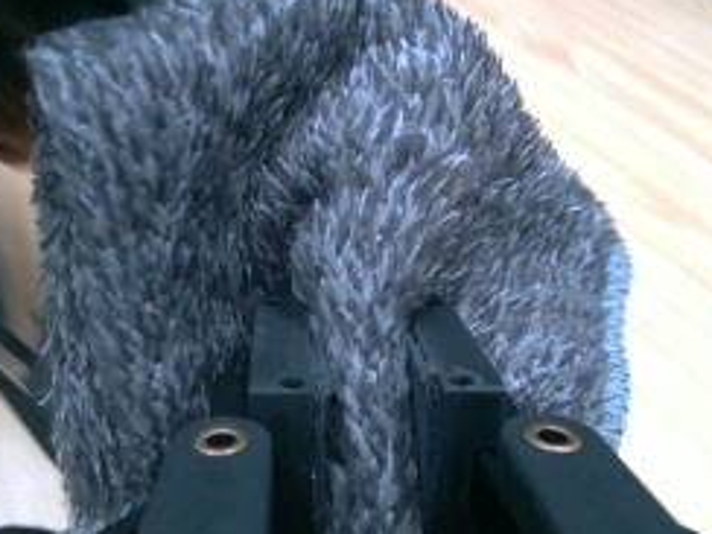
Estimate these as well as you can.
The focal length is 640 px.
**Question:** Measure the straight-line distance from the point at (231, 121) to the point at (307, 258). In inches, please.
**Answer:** 0.8 in.

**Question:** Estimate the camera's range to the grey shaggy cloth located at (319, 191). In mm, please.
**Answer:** 89 mm.

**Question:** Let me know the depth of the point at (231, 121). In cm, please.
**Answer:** 8.4 cm.

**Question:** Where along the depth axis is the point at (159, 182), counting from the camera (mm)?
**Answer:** 81 mm.

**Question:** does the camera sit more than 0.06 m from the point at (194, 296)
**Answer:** Yep.

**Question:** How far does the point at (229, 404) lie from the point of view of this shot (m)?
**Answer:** 0.083 m.

